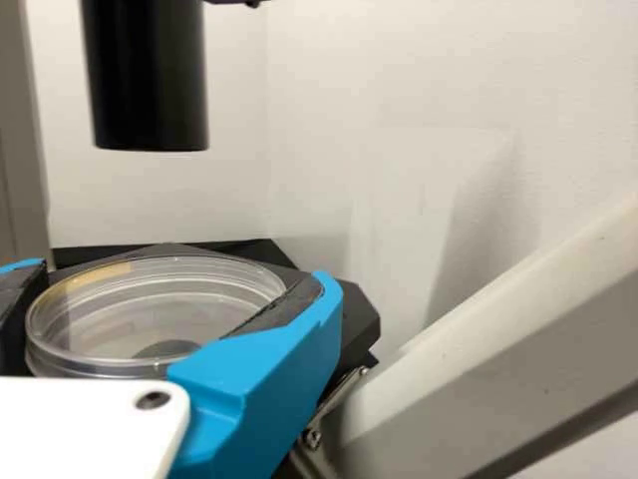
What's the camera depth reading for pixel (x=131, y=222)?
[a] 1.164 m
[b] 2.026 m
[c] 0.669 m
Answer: c
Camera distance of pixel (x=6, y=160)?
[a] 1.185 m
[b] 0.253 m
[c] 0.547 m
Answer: b
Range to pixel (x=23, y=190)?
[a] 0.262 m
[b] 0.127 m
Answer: a
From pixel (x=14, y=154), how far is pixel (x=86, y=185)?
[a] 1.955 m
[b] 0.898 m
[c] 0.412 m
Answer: c
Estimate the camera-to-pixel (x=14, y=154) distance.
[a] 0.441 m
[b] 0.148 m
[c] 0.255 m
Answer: c
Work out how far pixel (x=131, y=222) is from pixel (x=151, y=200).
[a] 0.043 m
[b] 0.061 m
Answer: a
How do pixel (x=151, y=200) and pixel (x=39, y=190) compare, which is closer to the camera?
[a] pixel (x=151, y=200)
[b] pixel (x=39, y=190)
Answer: b
